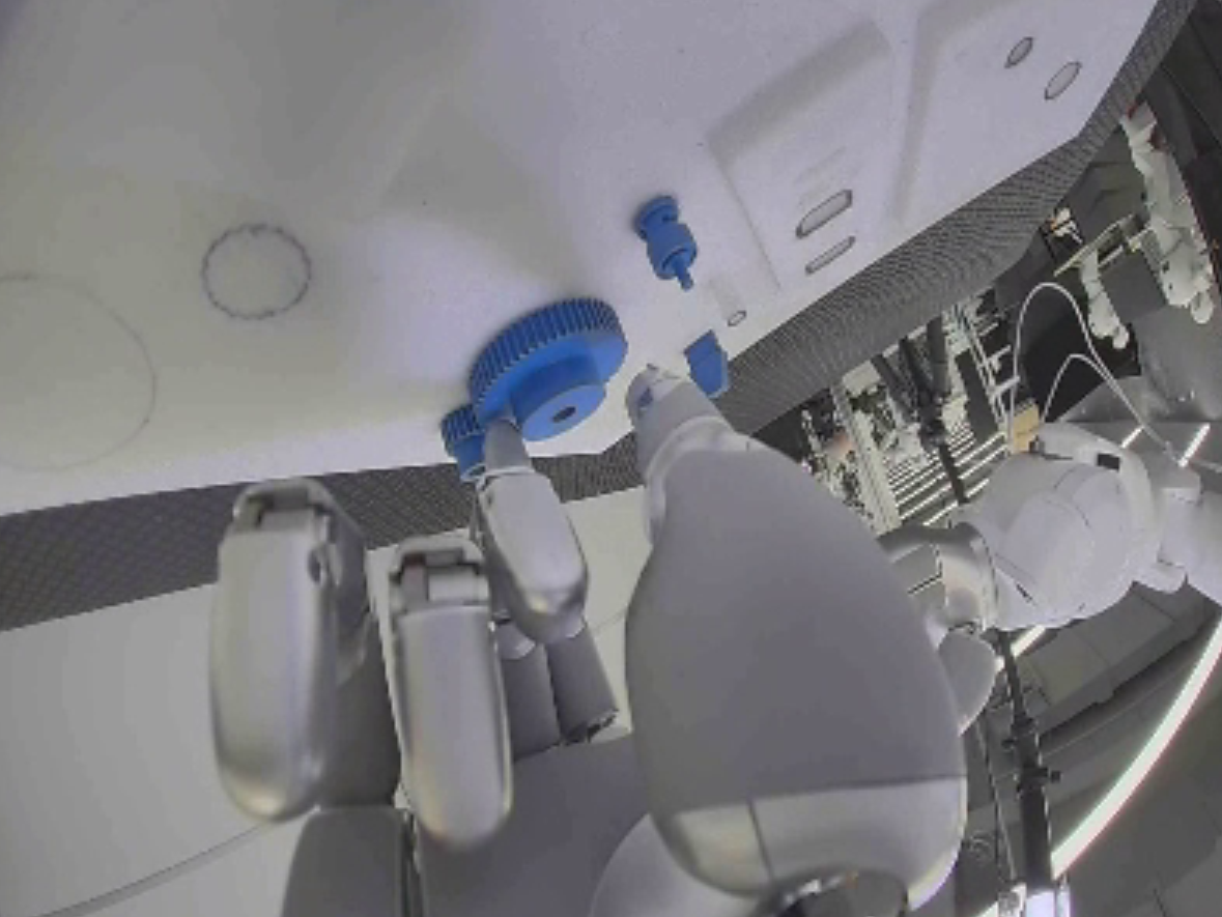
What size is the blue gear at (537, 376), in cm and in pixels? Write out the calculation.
Real span ~ 5.6 cm
Endpoints: (478, 406), (623, 334)
Span in pixels = sqrt((623 - 478)**2 + (406 - 334)**2) = 162 px
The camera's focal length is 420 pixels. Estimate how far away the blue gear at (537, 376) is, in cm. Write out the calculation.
Distance from the camera = focal length * real span / span in pixels = 420 * 5.6 / 162 = 14.5 cm
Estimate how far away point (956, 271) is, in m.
0.32
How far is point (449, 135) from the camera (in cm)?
6.4
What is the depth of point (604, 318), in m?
0.14
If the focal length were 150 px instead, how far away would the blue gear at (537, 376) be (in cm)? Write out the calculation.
Distance from the camera = focal length * real span / span in pixels = 150 * 5.6 / 162 = 5.2 cm
